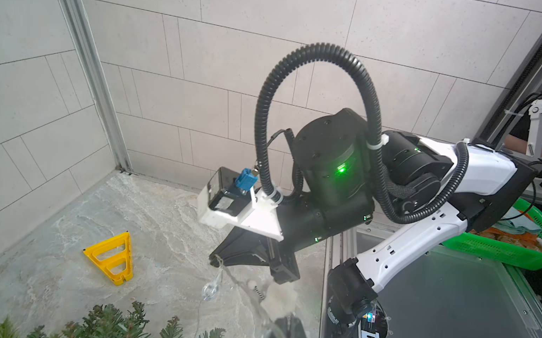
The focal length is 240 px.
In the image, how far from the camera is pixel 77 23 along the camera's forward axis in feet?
2.087

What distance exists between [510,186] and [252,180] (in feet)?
1.230

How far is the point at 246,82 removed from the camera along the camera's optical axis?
2.035ft

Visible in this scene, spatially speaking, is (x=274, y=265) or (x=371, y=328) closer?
(x=274, y=265)

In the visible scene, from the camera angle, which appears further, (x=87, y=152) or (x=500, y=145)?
(x=87, y=152)

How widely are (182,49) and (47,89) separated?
1.060 feet

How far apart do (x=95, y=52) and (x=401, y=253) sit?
0.858 metres

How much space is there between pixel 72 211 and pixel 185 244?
1.062 ft

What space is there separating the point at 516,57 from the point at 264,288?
2.275ft

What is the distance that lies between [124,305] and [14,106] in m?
0.464

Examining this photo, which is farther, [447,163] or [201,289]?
[201,289]

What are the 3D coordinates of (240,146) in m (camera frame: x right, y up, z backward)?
(-0.090, 0.058, -0.718)

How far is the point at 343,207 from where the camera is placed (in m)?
0.246

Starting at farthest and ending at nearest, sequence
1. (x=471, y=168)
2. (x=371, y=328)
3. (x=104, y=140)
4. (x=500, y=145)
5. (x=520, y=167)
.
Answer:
(x=104, y=140) > (x=500, y=145) > (x=371, y=328) > (x=520, y=167) > (x=471, y=168)

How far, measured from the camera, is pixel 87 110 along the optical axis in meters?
0.715

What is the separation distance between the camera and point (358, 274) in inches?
16.15

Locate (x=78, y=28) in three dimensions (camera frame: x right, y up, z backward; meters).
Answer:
(-0.462, 0.316, -0.641)

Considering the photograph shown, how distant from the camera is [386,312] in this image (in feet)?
1.652

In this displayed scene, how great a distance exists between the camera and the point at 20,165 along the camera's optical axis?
1.912 feet

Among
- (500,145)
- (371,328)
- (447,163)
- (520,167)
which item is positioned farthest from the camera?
(500,145)

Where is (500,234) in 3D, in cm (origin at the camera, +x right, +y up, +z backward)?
(69.0, -18.4, -64.3)

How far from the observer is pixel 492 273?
611mm

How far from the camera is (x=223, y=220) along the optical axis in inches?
9.22
